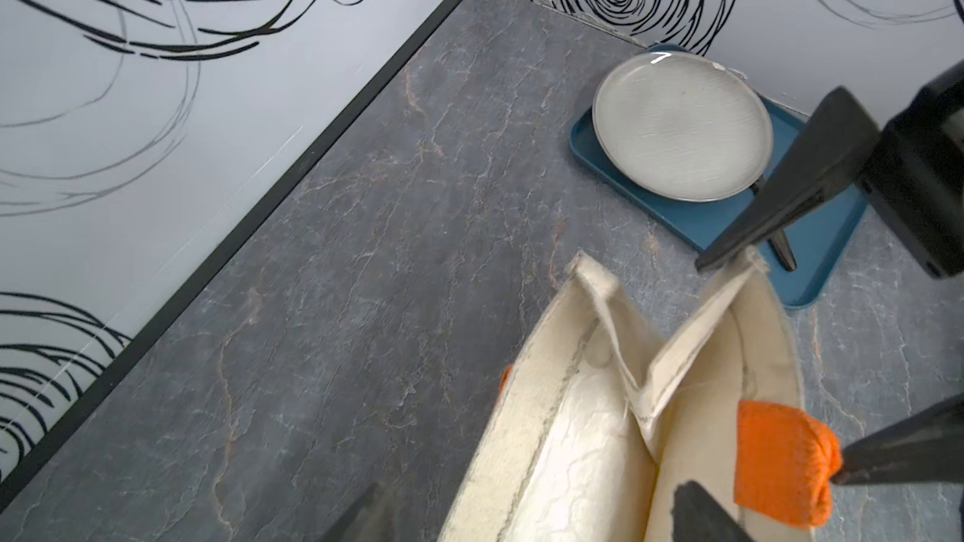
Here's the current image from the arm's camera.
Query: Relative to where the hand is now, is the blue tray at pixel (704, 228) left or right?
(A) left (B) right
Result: B
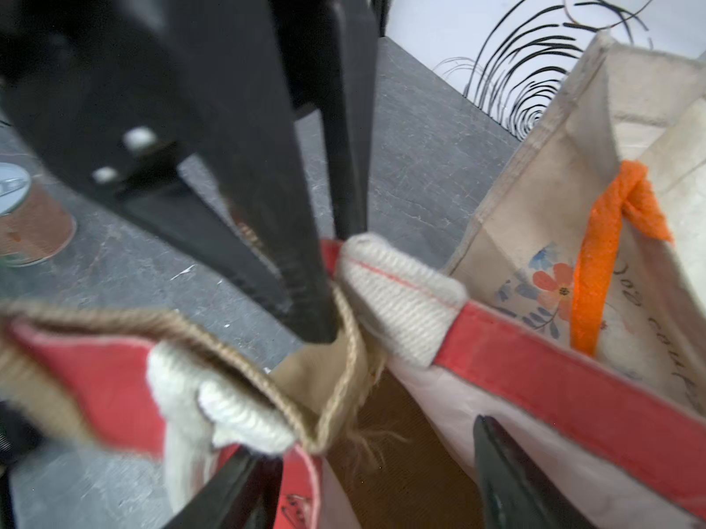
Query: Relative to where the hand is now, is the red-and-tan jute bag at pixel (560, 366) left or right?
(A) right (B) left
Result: A
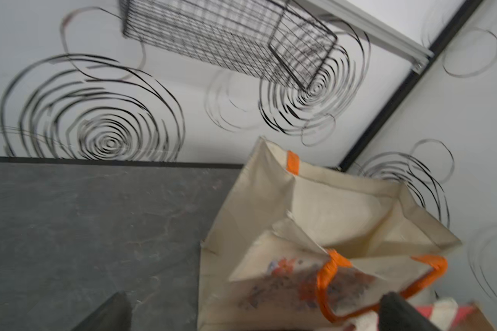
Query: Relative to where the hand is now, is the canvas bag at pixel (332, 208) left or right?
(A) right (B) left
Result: A
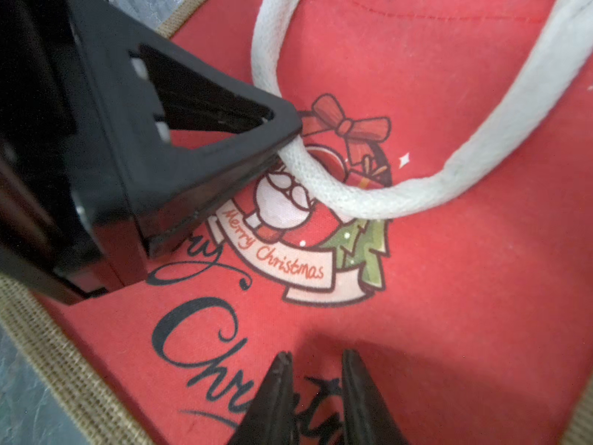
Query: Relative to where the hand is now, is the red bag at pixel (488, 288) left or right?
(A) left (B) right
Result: B
